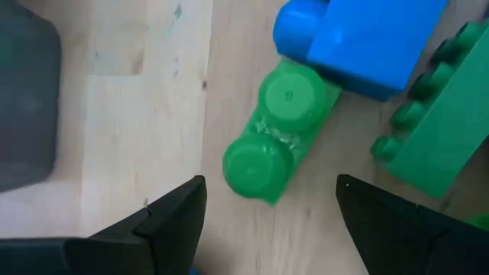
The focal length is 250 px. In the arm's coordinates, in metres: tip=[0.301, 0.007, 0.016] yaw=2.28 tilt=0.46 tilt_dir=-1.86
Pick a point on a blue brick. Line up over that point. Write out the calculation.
Blue brick: pixel (359, 38)
Going straight down, the gripper lands at: (269, 183)
Offset right in the picture ≈ 0.037 m
Offset up in the picture ≈ 0.059 m
Picture right, in the arm's axes = (cos(yaw), sin(yaw)) = (cos(2.28), sin(2.28)) = (-0.651, 0.759)
Picture up, in the arm's axes = (-sin(yaw), cos(yaw)) = (-0.759, -0.651)
Move = offset right · picture right + offset up · picture up = 0.037 · (-0.651, 0.759) + 0.059 · (-0.759, -0.651) = (-0.069, -0.010) m
New position = tip + move = (0.301, 0.007) + (-0.069, -0.010) = (0.232, -0.003) m
Distance to move = √((-0.069)² + (-0.010)²) = 0.070 m
Lined up before the move (within 0.02 m)? 0.070 ≥ 0.02, so no
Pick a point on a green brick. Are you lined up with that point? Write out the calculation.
Green brick: pixel (440, 123)
Going straight down, the gripper lands at: (269, 183)
Offset right in the picture ≈ 0.065 m
Offset up in the picture ≈ 0.025 m
Picture right, in the arm's axes = (cos(yaw), sin(yaw)) = (cos(2.28), sin(2.28)) = (-0.651, 0.759)
Picture up, in the arm's axes = (-sin(yaw), cos(yaw)) = (-0.759, -0.651)
Move = offset right · picture right + offset up · picture up = 0.065 · (-0.651, 0.759) + 0.025 · (-0.759, -0.651) = (-0.061, 0.033) m
New position = tip + move = (0.301, 0.007) + (-0.061, 0.033) = (0.240, 0.040) m
Distance to move = √((-0.061)² + 0.033²) = 0.069 m
Lined up (within 0.02 m)? 0.069 ≥ 0.02, so no
